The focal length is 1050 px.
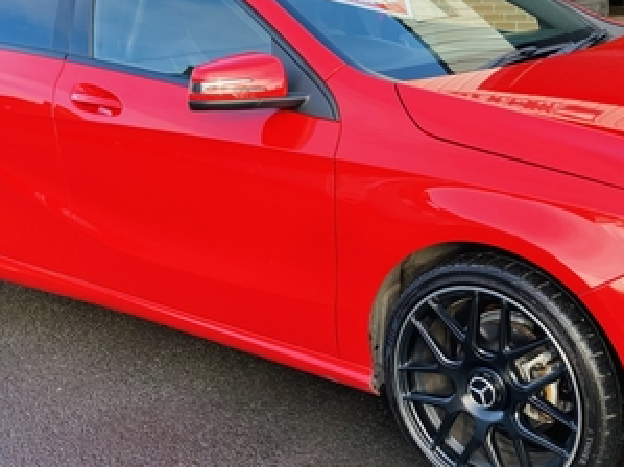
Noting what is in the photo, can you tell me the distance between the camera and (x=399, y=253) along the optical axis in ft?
9.74

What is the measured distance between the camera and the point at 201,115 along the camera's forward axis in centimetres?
343

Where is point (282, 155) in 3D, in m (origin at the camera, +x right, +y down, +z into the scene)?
(-0.09, -0.24, 3.21)

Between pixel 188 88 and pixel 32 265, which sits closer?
pixel 188 88

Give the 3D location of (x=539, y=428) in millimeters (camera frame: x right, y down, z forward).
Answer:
(628, 540, 2854)

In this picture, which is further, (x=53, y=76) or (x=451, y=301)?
(x=53, y=76)

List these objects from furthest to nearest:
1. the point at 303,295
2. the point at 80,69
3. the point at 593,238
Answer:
the point at 80,69, the point at 303,295, the point at 593,238

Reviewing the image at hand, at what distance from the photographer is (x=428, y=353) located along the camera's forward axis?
9.94 feet

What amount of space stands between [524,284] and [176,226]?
1361mm

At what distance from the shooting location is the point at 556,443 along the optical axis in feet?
9.30

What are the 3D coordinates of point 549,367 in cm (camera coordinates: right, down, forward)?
(64, 36, 278)

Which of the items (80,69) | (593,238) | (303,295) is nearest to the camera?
(593,238)

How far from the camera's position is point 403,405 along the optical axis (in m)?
3.11

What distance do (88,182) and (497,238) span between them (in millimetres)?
1713

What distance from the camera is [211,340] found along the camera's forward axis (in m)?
3.96

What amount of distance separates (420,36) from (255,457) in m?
1.48

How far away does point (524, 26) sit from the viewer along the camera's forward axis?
384 cm

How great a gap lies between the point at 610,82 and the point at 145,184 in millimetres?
1588

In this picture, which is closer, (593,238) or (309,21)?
(593,238)

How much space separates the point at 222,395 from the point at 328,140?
3.96ft

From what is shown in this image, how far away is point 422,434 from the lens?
3.10 metres

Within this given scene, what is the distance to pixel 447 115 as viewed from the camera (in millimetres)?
2912

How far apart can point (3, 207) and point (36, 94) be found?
56 cm
